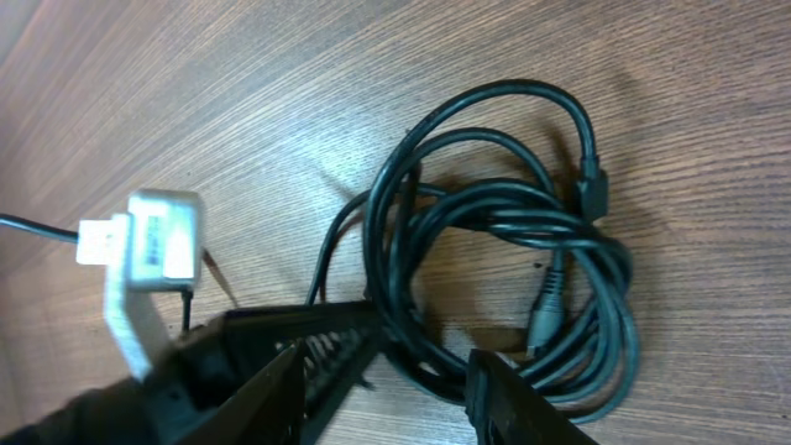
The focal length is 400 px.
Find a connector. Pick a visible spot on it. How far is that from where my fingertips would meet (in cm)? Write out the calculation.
Where the fingertips would meet: pixel (390, 369), depth ≈ 9.5 cm
Connector: pixel (548, 313), depth ≈ 18.3 cm
Forward = object depth − fingertip depth = 18.3 − 9.5 = 8.8 cm
Right of the fingertips ≈ 7.2 cm
Down from the fingertips ≈ 0.7 cm
Total distance = √(forward² + right² + down²) = √(8.8² + 7.2² + 0.7²) = 11.4 cm
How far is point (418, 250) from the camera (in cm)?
19.3
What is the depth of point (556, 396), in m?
0.18
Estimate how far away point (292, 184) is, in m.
0.28
